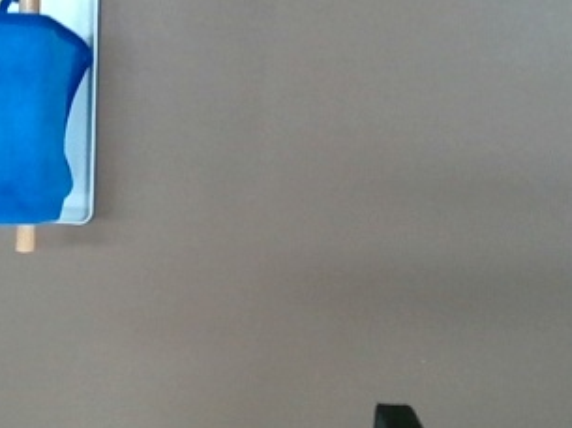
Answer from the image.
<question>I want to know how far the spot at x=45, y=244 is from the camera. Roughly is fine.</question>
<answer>25 inches</answer>
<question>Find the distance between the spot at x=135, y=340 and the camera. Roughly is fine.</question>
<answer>26 inches</answer>
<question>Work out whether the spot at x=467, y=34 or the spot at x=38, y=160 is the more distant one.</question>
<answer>The spot at x=467, y=34</answer>
